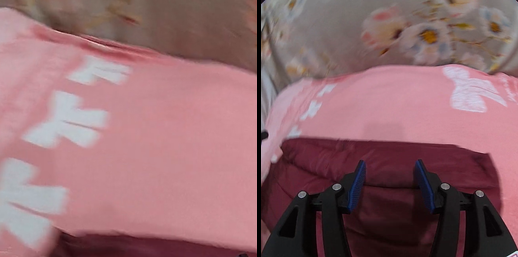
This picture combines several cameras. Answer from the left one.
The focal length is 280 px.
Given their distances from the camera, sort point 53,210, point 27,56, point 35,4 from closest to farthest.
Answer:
point 53,210
point 27,56
point 35,4

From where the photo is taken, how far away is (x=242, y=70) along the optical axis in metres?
0.527

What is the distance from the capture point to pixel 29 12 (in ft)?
1.700

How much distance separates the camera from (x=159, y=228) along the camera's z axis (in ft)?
0.883

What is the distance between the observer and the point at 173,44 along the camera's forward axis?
524 millimetres

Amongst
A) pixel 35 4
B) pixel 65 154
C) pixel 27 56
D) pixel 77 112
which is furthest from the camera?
pixel 35 4

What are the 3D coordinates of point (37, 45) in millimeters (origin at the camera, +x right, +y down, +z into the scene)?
(-167, -159, 483)

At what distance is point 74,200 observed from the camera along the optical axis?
28.4 centimetres

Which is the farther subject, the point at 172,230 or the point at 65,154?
the point at 65,154

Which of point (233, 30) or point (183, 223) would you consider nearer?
point (183, 223)

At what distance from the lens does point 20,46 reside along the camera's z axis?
455 mm

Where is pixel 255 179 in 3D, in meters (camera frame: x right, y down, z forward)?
(0.170, 0.063, 0.340)

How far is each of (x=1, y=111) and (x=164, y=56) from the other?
0.329 meters

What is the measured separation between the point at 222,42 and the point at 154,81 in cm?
15.8

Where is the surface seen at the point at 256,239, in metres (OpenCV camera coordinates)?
(0.144, 0.119, 0.268)

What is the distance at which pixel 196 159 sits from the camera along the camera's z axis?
0.356 metres

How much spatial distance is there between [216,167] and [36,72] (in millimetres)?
314

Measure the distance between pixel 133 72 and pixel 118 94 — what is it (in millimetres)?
76

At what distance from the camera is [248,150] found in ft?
1.239

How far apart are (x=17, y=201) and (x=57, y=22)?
395mm

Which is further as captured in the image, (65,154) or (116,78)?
(116,78)

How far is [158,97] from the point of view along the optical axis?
17.33 inches

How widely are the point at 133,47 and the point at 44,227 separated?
1.310 ft
